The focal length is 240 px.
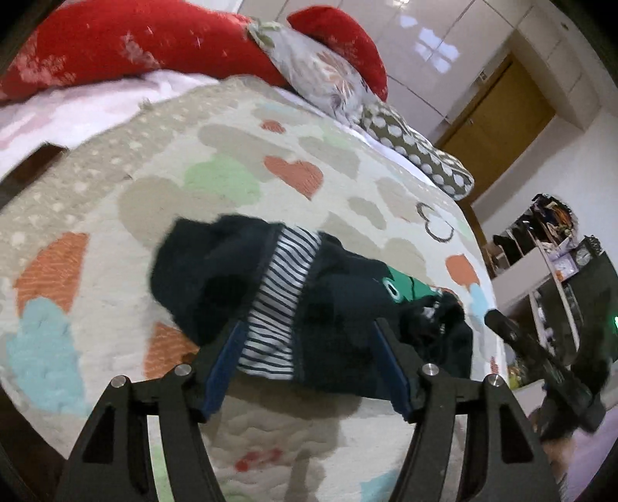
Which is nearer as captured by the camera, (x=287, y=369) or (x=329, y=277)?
(x=287, y=369)

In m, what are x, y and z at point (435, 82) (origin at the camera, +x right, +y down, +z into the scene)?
(1.100, -1.518, 1.384)

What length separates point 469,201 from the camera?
103.81 inches

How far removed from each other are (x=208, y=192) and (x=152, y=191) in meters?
0.064

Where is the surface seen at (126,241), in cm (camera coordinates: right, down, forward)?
(-15.9, -1.6, 16.5)

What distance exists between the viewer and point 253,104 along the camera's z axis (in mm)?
409

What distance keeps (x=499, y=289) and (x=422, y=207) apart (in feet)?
4.961

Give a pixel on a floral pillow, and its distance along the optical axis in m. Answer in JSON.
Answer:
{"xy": [321, 73], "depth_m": 0.493}

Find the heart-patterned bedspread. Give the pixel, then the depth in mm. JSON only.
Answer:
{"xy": [232, 155], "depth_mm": 293}

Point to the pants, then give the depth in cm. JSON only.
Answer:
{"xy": [336, 309], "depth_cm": 19.6}

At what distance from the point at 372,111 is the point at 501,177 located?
2947 mm

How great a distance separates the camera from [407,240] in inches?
14.28

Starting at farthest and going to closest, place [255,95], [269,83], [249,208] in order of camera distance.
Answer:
[269,83] > [255,95] > [249,208]

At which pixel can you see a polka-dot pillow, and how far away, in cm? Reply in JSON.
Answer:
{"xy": [417, 151], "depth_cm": 60.7}

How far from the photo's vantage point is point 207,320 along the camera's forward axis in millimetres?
139

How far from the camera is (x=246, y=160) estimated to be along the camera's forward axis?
0.300 m

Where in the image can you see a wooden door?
(502, 128)

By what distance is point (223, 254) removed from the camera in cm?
15.2

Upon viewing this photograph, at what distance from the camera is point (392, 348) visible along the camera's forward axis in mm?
86

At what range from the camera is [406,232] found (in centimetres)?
37.8

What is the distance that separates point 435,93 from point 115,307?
92.38 inches

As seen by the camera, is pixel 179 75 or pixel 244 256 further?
pixel 179 75
